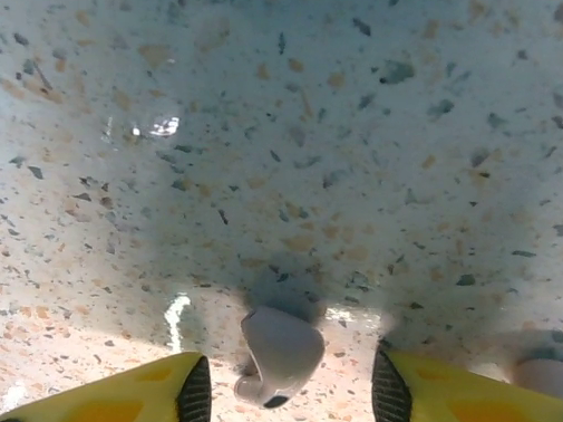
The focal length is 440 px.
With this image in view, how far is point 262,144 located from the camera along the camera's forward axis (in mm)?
67

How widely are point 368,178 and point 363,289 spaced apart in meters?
0.024

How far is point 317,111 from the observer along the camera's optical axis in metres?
0.063

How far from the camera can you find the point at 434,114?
0.061 metres

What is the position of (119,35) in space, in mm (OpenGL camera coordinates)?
(-23, 25, -61)

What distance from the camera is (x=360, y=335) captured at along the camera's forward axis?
88 mm

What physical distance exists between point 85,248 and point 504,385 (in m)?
0.079

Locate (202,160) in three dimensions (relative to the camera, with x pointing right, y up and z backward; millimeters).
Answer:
(-13, 8, -70)

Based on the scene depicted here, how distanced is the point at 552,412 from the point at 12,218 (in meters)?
0.098

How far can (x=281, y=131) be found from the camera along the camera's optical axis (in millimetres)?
65

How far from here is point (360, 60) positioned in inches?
2.29

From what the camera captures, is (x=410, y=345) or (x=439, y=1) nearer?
(x=439, y=1)

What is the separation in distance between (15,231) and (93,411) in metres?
0.039

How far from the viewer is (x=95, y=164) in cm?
7.4

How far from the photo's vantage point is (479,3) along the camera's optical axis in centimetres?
5.2

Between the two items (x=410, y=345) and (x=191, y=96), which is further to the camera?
(x=410, y=345)
